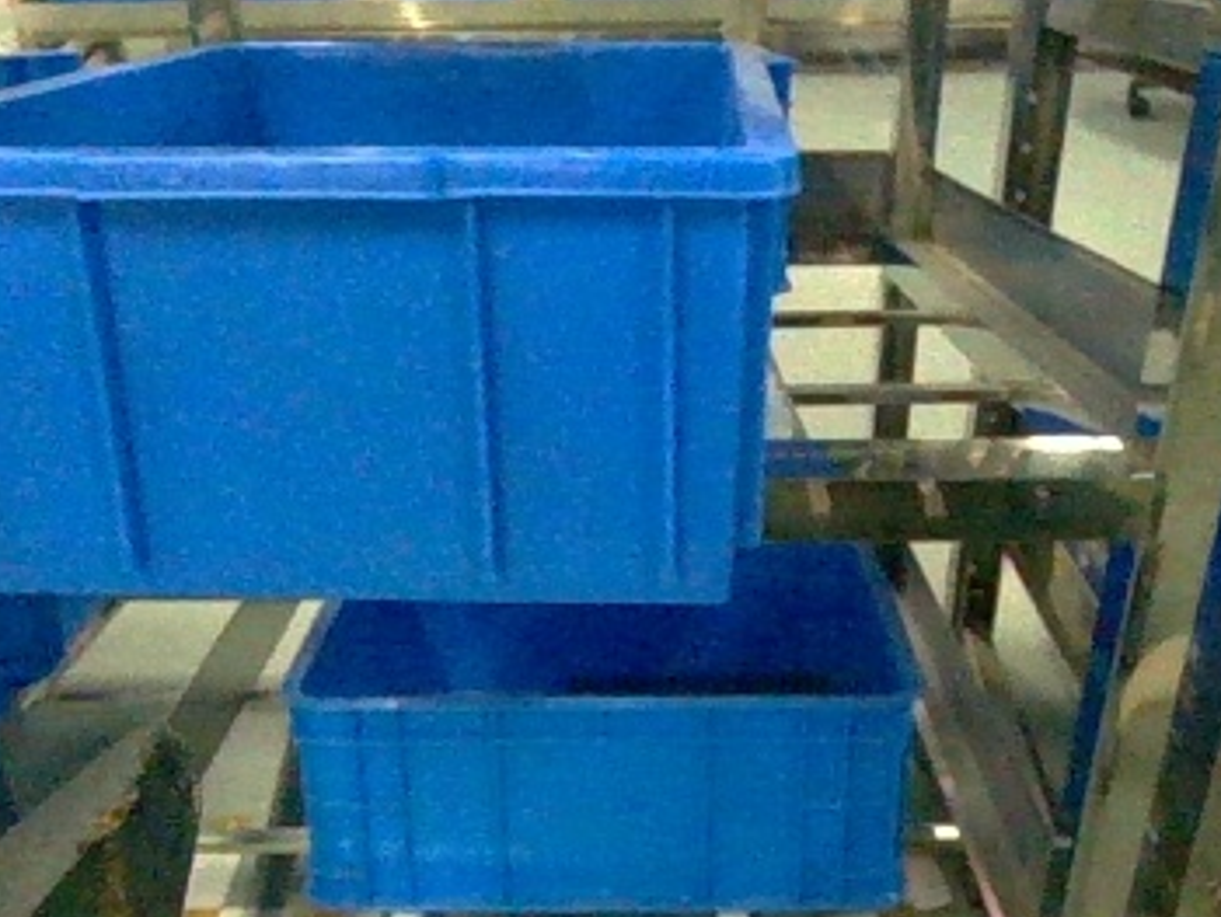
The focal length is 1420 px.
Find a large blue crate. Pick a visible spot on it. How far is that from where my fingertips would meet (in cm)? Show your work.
Where the fingertips would meet: pixel (798, 773), depth ≈ 10.0 cm
Large blue crate: pixel (532, 761), depth ≈ 93.2 cm
Forward = object depth − fingertip depth = 93.2 − 10.0 = 83.2 cm
Right of the fingertips ≈ -10.4 cm
Down from the fingertips ≈ 18.1 cm
Distance = √(forward² + right² + down²) = √(83.2² + (-10.4)² + 18.1²) = 85.8 cm
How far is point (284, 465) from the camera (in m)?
0.508
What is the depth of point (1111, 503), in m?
0.694
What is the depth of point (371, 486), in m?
0.512
